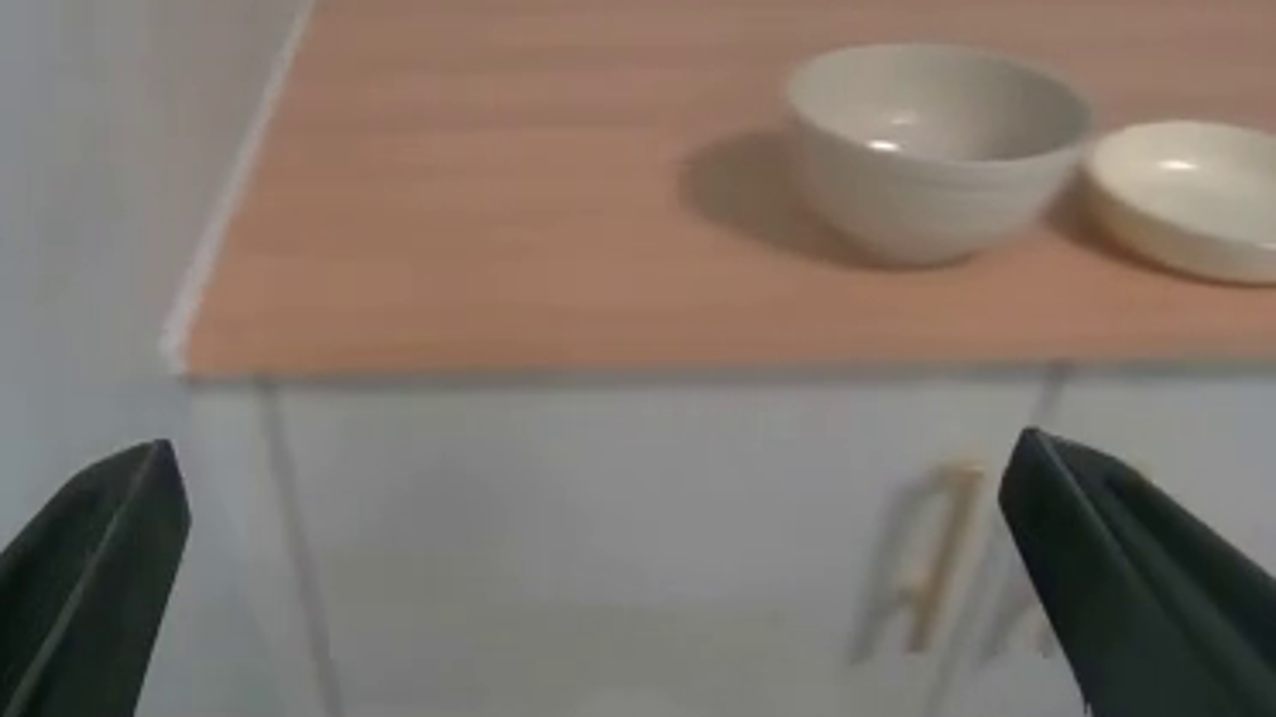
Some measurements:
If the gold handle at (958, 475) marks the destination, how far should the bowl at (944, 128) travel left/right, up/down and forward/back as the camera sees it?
0 centimetres right, 18 centimetres down, 1 centimetre back
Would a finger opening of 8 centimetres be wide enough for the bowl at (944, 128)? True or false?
False
